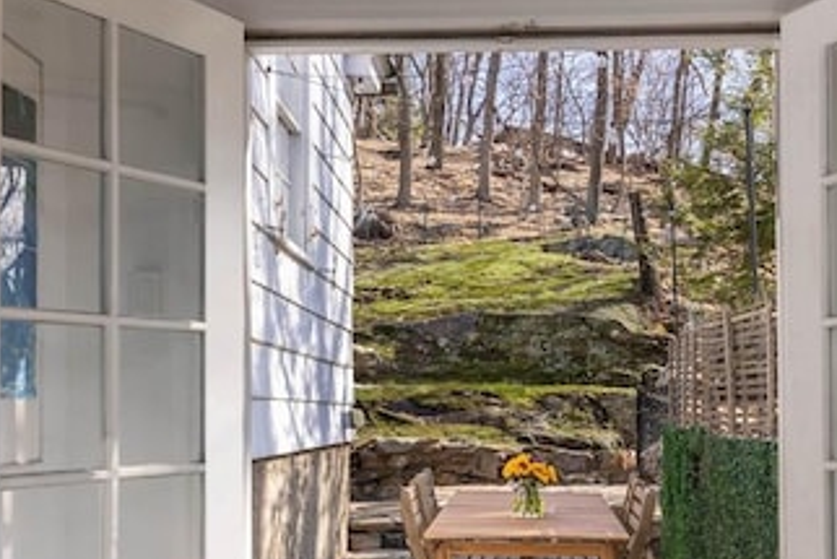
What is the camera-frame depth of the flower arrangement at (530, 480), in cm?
444.9
